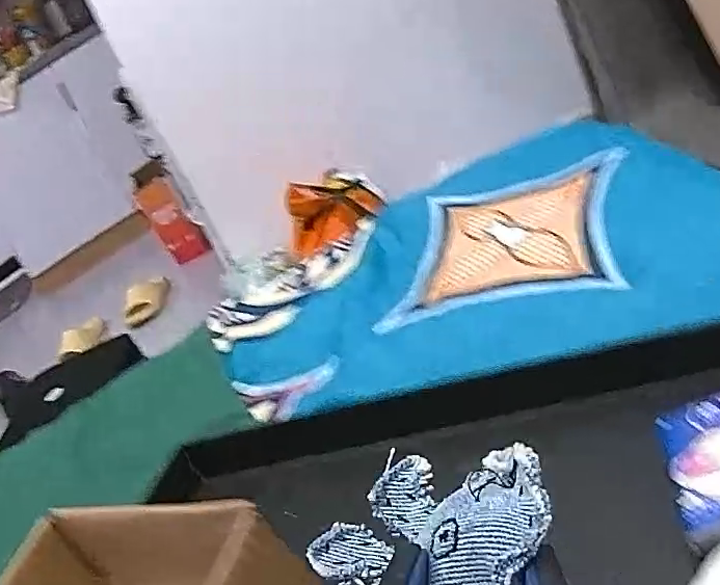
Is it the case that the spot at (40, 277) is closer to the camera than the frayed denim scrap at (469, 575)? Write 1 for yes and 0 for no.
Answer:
0
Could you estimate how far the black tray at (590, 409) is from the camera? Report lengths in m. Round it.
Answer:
~0.37 m.
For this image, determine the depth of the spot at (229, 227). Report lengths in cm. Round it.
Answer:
~160 cm.
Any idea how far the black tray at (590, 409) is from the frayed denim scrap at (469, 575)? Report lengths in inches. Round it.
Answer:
~10 in.
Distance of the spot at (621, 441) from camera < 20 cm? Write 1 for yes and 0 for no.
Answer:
0
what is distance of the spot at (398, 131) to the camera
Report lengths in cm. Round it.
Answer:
~158 cm.
